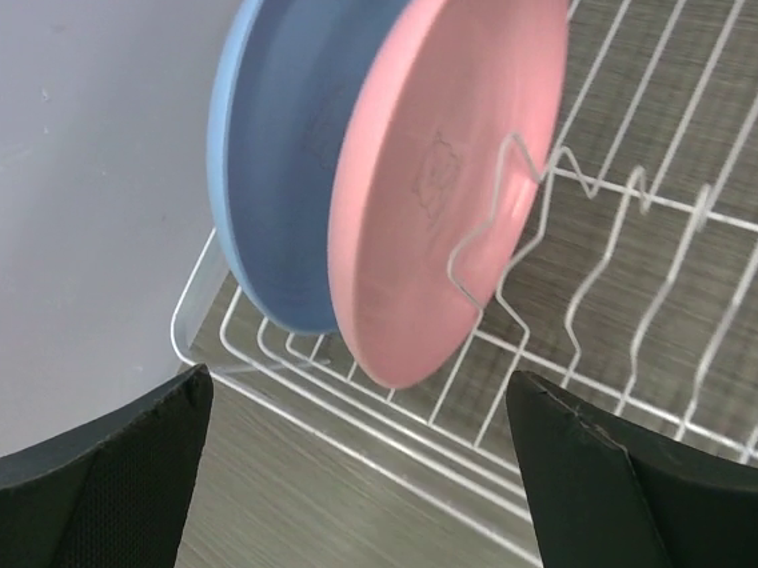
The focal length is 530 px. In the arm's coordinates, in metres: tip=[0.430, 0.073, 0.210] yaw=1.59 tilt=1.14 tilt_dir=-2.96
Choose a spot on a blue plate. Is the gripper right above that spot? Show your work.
Blue plate: pixel (299, 50)
Spot straight below the gripper: (467, 413)
Offset right in the picture ≈ -0.033 m
Offset up in the picture ≈ 0.134 m
Picture right, in the arm's axes = (cos(yaw), sin(yaw)) = (cos(1.59), sin(1.59)) = (-0.019, 1.000)
Picture up, in the arm's axes = (-sin(yaw), cos(yaw)) = (-1.000, -0.019)
Move = offset right · picture right + offset up · picture up = -0.033 · (-0.019, 1.000) + 0.134 · (-1.000, -0.019) = (-0.133, -0.036) m
Target = tip + move = (0.430, 0.073) + (-0.133, -0.036) = (0.297, 0.037) m
Distance to move = √((-0.133)² + (-0.036)²) = 0.138 m
Lined up (within 0.02 m)? 0.138 ≥ 0.02, so no
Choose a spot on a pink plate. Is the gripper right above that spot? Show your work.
Pink plate: pixel (469, 70)
Spot straight below the gripper: (467, 413)
Offset right in the picture ≈ 0.028 m
Offset up in the picture ≈ 0.137 m
Picture right, in the arm's axes = (cos(yaw), sin(yaw)) = (cos(1.59), sin(1.59)) = (-0.019, 1.000)
Picture up, in the arm's axes = (-sin(yaw), cos(yaw)) = (-1.000, -0.019)
Move = offset right · picture right + offset up · picture up = 0.028 · (-0.019, 1.000) + 0.137 · (-1.000, -0.019) = (-0.138, 0.025) m
Target = tip + move = (0.430, 0.073) + (-0.138, 0.025) = (0.292, 0.098) m
Distance to move = √((-0.138)² + 0.025²) = 0.140 m
Lined up (within 0.02 m)? 0.140 ≥ 0.02, so no
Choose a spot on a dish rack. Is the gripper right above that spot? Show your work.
Dish rack: pixel (649, 294)
Spot straight below the gripper: (467, 413)
Offset right in the picture ≈ 0.109 m
Offset up in the picture ≈ 0.065 m
Picture right, in the arm's axes = (cos(yaw), sin(yaw)) = (cos(1.59), sin(1.59)) = (-0.019, 1.000)
Picture up, in the arm's axes = (-sin(yaw), cos(yaw)) = (-1.000, -0.019)
Move = offset right · picture right + offset up · picture up = 0.109 · (-0.019, 1.000) + 0.065 · (-1.000, -0.019) = (-0.067, 0.108) m
Target = tip + move = (0.430, 0.073) + (-0.067, 0.108) = (0.363, 0.181) m
Distance to move = √((-0.067)² + 0.108²) = 0.127 m
Lined up (within 0.02 m)? 0.127 ≥ 0.02, so no
